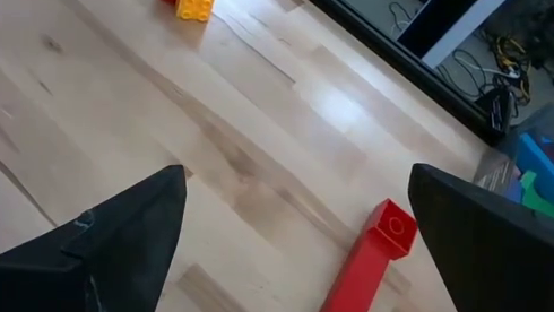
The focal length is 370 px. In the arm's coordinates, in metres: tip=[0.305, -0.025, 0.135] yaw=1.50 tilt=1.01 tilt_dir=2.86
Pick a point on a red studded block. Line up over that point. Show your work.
Red studded block: at (382, 245)
Spot straight below the gripper: (210, 285)
Gap right in the image: about 0.123 m
Gap up in the image: about 0.034 m
Image right, in the arm's axes = (cos(yaw), sin(yaw)) = (cos(1.50), sin(1.50)) = (0.071, 0.997)
Image up, in the arm's axes = (-sin(yaw), cos(yaw)) = (-0.997, 0.071)
Move = gap right * image right + gap up * image up = 0.123 * (0.071, 0.997) + 0.034 * (-0.997, 0.071) = (-0.025, 0.125) m
Target = tip + move = (0.305, -0.025) + (-0.025, 0.125) = (0.280, 0.100) m
Distance to move = sqrt((-0.025)^2 + 0.125^2) = 0.127 m
Already lined up (within 0.02 m)? 0.127 >= 0.02, so no
